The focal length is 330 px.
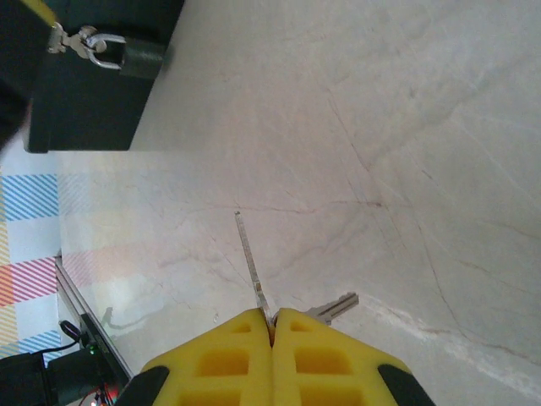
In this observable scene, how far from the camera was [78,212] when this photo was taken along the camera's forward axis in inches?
20.11

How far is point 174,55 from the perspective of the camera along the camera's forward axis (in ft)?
0.82

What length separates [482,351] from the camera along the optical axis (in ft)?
0.39

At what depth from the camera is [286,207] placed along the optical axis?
0.594 feet

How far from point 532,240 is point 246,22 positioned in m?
0.17

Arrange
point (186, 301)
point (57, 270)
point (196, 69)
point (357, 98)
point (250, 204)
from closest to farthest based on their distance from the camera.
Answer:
point (357, 98), point (250, 204), point (196, 69), point (186, 301), point (57, 270)

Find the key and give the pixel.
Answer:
(250,256)

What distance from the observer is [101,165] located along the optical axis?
1.336 feet

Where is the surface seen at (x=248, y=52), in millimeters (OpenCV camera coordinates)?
(-10, -87, 190)

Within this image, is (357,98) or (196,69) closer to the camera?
(357,98)

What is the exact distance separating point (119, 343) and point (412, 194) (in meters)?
0.43

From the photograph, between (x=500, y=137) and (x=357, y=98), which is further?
(x=357, y=98)

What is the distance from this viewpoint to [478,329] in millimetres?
117

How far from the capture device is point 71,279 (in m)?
0.60

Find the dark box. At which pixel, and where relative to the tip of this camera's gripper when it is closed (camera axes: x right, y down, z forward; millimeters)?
[84, 101], offset (-145, -116, 168)

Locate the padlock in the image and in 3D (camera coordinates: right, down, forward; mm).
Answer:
(143, 59), at (-90, -106, 242)

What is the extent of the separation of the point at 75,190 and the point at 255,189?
1.397 ft

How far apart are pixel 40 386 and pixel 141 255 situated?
0.24m

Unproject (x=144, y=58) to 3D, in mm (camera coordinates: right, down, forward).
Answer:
(-89, -107, 242)

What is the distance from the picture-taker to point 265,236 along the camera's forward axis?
196mm
